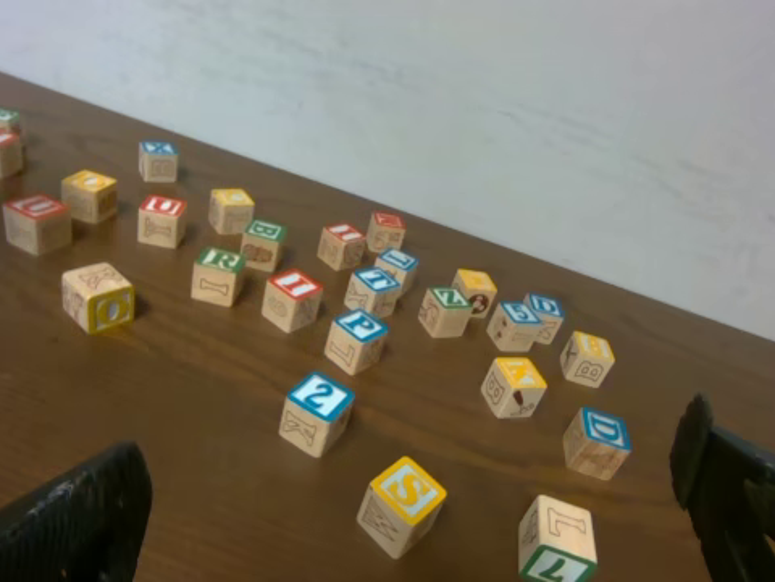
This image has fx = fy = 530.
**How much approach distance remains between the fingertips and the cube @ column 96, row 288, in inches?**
Looks like 8.5 in.

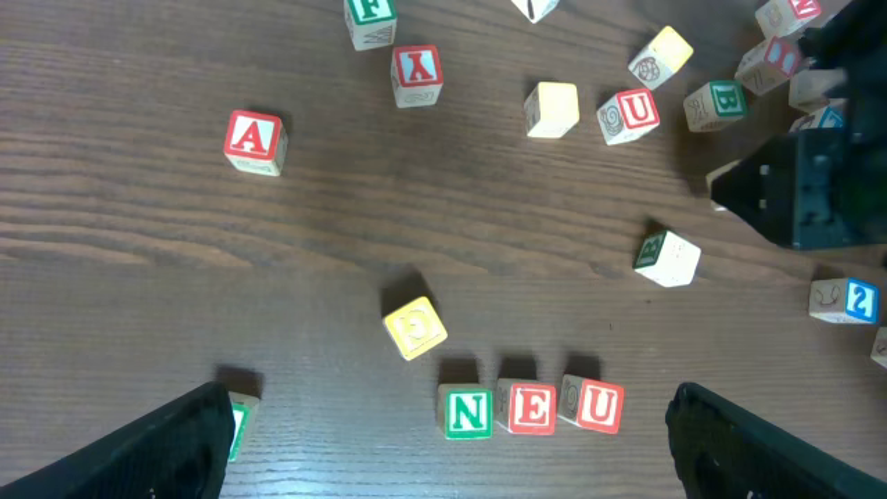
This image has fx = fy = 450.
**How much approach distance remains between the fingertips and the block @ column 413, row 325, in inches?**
Looks like 6.3 in.

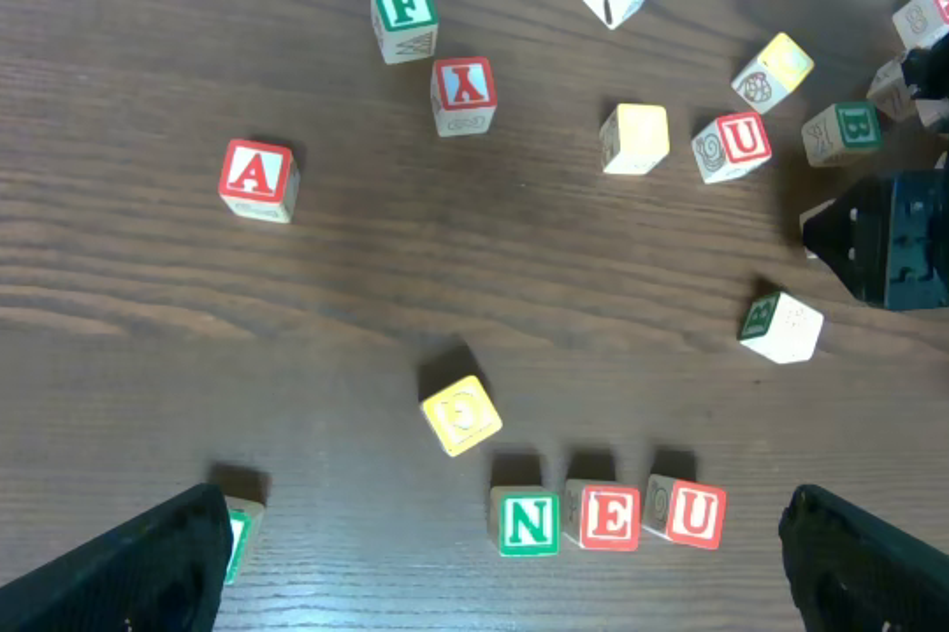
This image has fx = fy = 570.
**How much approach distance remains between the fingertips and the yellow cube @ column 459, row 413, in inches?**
Looks like 6.2 in.

